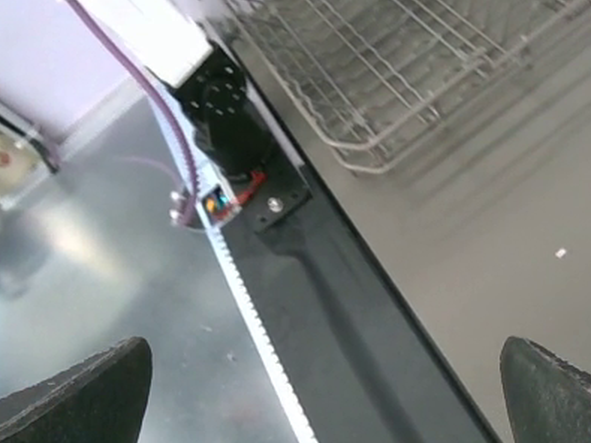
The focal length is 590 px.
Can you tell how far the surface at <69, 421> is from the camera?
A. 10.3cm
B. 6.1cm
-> A
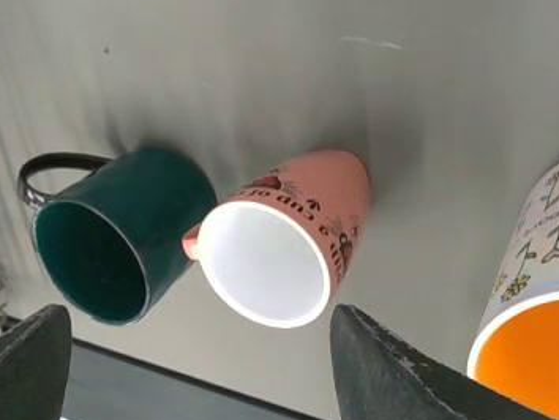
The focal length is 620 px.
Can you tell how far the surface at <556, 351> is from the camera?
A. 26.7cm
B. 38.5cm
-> A
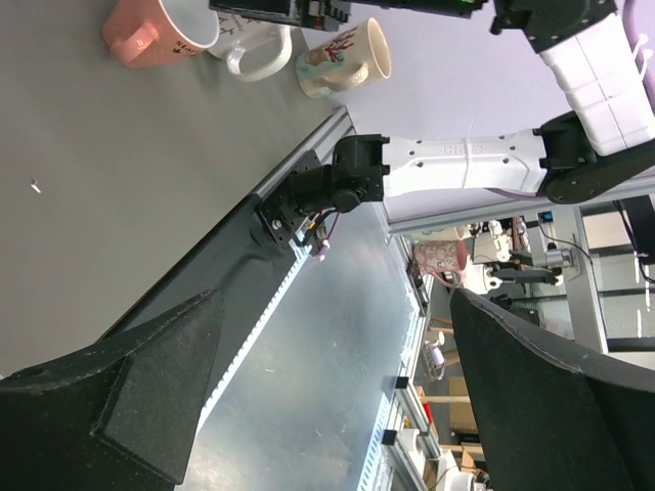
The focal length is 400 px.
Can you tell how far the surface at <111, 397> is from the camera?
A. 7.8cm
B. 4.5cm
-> A
